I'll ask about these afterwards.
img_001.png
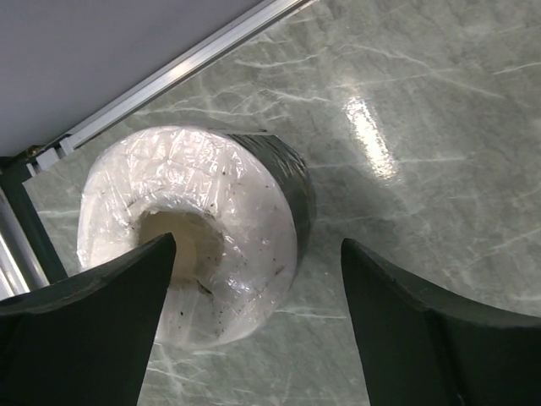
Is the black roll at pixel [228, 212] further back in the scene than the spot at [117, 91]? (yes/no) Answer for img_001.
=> No.
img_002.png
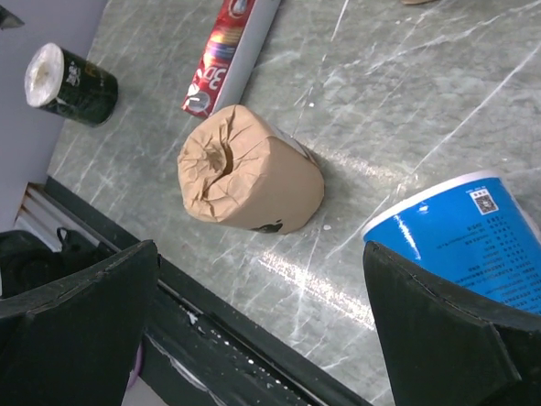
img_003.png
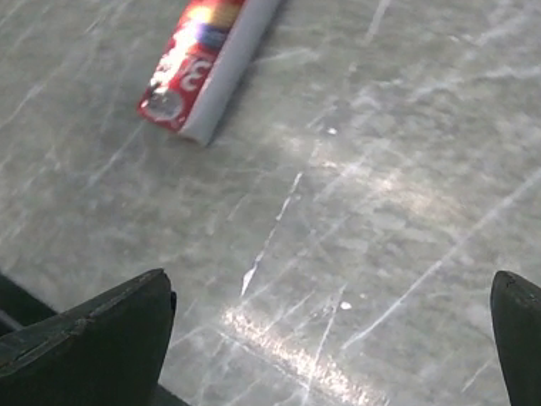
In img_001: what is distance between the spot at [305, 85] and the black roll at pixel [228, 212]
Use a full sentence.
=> The Euclidean distance from the spot at [305, 85] to the black roll at pixel [228, 212] measures 12.8 centimeters.
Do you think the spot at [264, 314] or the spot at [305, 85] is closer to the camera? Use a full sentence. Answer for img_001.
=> Of the spot at [264, 314] and the spot at [305, 85], the shallower in depth is the spot at [264, 314].
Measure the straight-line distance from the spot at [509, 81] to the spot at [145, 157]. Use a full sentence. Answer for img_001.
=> As the crow flies, the spot at [509, 81] to the spot at [145, 157] is 20.9 centimeters.
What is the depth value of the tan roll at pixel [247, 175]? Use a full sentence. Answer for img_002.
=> The z-distance from the camera to the tan roll at pixel [247, 175] is 29.9 centimeters.
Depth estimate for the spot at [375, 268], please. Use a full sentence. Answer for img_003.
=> The distance from the camera to the spot at [375, 268] is 42.3 centimeters.
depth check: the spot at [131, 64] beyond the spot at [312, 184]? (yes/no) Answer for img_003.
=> Yes.
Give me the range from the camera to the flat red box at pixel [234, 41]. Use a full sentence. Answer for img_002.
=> Measured from the camera, the flat red box at pixel [234, 41] is 43.8 centimeters away.
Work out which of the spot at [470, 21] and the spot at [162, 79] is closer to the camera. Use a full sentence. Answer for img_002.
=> Between the spot at [470, 21] and the spot at [162, 79], the lens is nearest to the spot at [470, 21].
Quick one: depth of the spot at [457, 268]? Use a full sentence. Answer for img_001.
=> The depth of the spot at [457, 268] is 21.2 centimeters.
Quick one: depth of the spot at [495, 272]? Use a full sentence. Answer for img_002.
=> The image puts the spot at [495, 272] at a depth of 21.0 centimeters.
